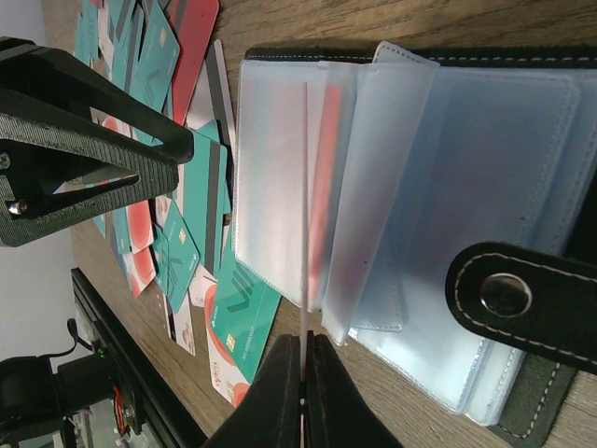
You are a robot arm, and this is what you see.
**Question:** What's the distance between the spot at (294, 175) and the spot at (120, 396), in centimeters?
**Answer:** 46.0 cm

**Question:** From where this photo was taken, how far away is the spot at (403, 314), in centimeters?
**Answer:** 11.7 cm

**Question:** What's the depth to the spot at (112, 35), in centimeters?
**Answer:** 31.9 cm

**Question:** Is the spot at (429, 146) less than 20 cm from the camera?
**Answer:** yes

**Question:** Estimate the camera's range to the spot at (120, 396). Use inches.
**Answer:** 18.2 in

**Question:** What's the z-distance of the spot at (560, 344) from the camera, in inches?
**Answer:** 2.9 in

